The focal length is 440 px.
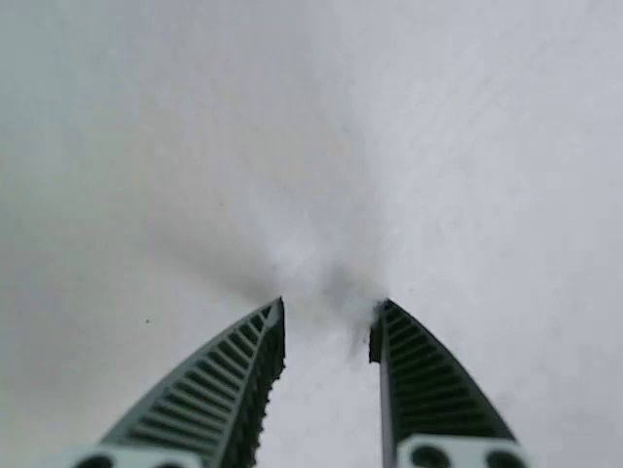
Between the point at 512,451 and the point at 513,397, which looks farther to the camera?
the point at 513,397

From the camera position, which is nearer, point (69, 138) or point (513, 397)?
point (69, 138)

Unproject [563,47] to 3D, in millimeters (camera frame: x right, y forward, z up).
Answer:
(68, 119, 50)

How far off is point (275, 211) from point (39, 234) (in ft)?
0.219

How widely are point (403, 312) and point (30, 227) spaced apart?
0.350 feet

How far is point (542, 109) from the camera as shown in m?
0.123

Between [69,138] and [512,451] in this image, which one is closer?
[512,451]

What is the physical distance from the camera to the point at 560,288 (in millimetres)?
139

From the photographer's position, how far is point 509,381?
0.148 meters

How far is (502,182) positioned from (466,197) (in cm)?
1.1

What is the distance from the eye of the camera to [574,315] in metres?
0.142

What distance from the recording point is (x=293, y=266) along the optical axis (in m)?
0.132

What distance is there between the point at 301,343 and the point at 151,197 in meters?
0.063

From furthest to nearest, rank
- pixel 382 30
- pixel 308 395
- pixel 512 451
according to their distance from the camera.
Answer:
pixel 308 395 > pixel 382 30 > pixel 512 451

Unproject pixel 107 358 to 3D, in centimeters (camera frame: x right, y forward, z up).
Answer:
(-6.3, 13.7, -3.8)

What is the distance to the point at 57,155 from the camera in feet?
0.391

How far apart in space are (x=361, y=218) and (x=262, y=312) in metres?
0.039

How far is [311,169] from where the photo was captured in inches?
4.89

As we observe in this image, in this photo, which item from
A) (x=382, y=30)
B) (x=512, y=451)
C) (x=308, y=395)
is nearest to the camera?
(x=512, y=451)

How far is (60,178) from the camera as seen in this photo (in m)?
0.121

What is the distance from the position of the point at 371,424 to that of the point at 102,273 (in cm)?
10.0

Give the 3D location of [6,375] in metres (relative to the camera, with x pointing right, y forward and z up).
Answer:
(-0.095, 0.137, -0.044)

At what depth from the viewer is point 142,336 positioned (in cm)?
13.6
